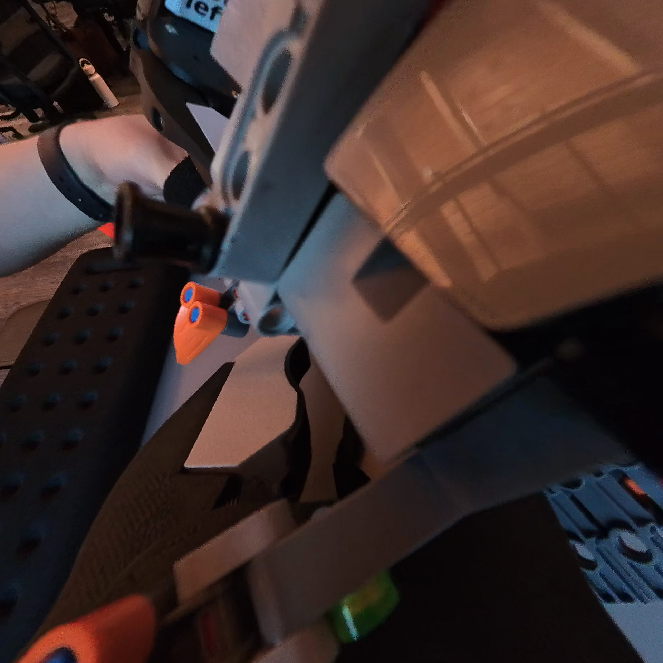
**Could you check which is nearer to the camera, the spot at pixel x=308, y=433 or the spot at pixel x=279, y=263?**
spot at pixel x=279, y=263

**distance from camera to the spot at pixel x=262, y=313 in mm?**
65

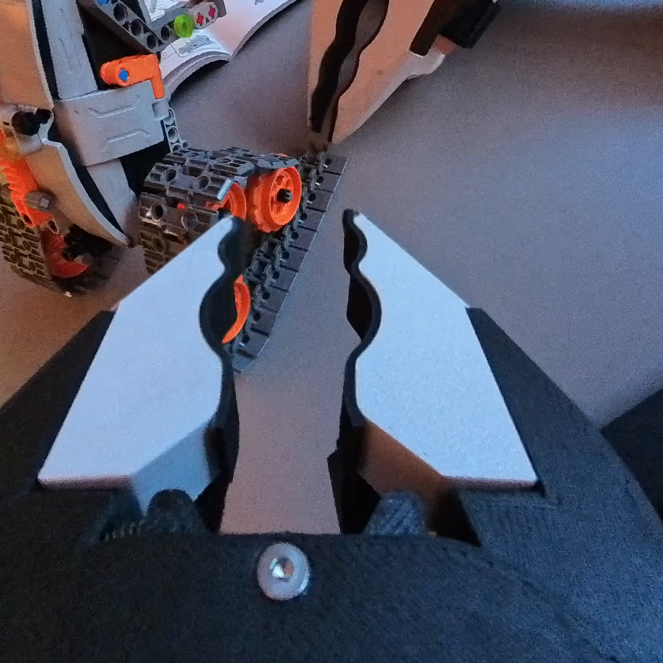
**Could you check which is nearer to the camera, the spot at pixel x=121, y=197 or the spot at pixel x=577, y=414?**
spot at pixel x=577, y=414

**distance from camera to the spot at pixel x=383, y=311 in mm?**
95

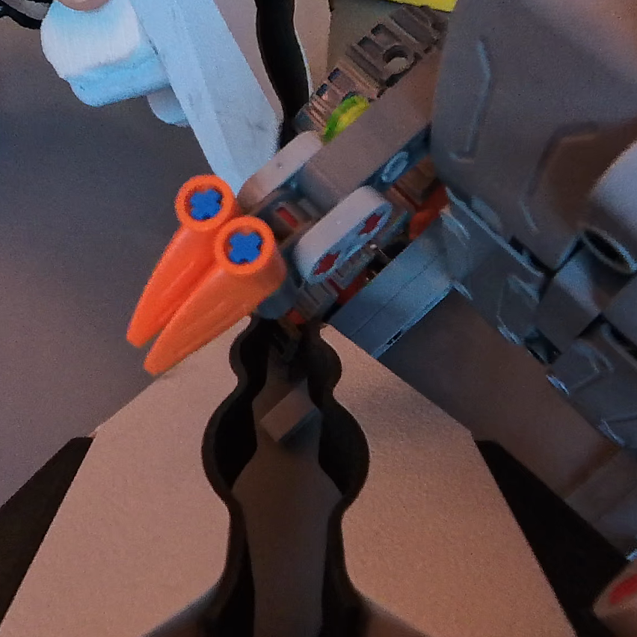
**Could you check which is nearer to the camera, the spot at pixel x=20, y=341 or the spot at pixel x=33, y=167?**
spot at pixel x=20, y=341

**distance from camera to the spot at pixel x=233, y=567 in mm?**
72

